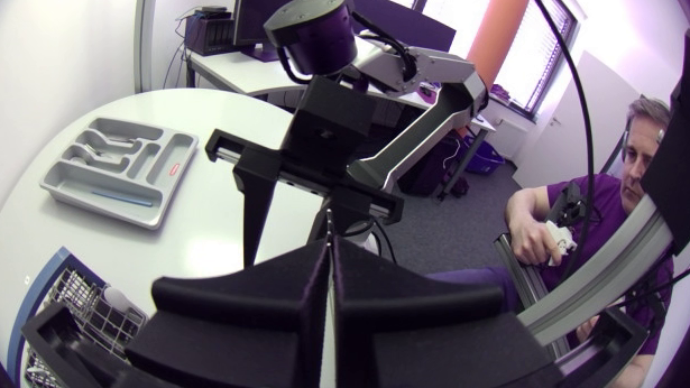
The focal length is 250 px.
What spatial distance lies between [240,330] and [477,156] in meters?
2.717

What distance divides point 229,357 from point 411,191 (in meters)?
1.935

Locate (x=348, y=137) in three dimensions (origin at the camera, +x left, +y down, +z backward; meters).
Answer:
(-0.002, -0.033, -0.147)

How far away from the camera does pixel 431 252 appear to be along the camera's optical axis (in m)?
1.534

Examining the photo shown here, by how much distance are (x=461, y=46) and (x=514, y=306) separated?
2.634 meters

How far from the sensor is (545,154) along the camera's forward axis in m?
2.477

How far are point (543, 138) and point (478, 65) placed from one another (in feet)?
5.383

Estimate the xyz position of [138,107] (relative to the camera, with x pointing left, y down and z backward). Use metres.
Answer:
(0.675, -0.272, -0.592)

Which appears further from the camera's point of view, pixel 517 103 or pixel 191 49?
pixel 517 103

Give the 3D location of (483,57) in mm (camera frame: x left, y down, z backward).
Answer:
(-1217, -1153, -1739)

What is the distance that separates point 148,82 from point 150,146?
1.482 feet

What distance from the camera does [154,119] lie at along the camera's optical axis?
1.898 feet

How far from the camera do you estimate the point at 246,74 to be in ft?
3.197

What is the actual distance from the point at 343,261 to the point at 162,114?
81.0 centimetres

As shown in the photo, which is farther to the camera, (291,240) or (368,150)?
(368,150)

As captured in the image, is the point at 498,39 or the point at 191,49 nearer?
the point at 191,49

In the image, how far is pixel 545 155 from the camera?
247.5 centimetres

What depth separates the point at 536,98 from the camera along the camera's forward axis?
2.693m

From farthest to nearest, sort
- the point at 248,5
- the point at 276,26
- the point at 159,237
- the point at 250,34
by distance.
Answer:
the point at 250,34, the point at 248,5, the point at 159,237, the point at 276,26

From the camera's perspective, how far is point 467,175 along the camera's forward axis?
2459 millimetres

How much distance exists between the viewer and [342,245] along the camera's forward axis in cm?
9.7

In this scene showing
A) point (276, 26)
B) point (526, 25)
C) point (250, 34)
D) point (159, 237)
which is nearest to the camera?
point (276, 26)

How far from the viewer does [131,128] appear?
0.474 m
